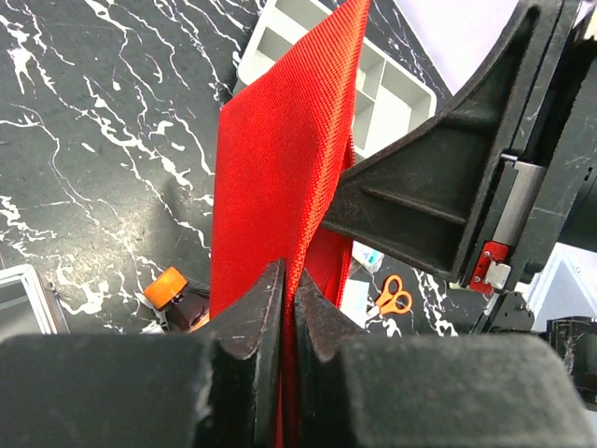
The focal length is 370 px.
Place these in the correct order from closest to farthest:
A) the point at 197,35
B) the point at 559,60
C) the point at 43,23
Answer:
the point at 559,60, the point at 43,23, the point at 197,35

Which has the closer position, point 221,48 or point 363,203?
point 363,203

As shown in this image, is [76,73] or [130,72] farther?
[130,72]

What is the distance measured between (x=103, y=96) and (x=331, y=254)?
23.6 cm

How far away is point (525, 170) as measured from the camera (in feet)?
0.399

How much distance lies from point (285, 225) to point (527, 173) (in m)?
0.085

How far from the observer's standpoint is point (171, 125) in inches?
12.42

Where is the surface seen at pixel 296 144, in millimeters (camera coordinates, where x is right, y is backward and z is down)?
(2, -137, -31)

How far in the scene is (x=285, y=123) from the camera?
0.474ft

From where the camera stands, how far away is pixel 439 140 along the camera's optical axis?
5.70 inches

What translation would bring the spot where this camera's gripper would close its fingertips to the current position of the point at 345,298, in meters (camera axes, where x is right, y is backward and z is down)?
(0.056, -0.219, 0.053)

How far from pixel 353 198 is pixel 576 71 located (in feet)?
0.293

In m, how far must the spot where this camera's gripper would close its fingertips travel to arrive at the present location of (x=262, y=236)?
0.018

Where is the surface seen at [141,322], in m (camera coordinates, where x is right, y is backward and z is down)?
(-0.113, -0.274, 0.072)

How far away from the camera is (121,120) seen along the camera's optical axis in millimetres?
296

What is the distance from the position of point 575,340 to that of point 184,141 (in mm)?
432

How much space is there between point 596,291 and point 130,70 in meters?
0.787

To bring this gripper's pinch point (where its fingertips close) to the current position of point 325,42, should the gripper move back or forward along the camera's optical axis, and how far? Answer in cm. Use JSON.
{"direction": "back", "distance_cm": 1.9}

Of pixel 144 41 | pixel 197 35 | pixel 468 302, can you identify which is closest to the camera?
pixel 144 41

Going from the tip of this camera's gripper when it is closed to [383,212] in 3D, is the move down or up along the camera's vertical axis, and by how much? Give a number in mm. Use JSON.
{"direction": "up", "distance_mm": 25}

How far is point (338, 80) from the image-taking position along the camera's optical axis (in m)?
0.123

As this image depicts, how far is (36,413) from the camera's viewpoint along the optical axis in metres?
0.030

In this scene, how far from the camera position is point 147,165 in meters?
0.299

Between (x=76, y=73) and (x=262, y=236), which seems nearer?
(x=262, y=236)

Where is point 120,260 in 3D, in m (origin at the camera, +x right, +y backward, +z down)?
(-0.130, -0.276, 0.026)

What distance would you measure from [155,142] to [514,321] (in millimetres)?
497

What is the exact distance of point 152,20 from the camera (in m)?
0.326
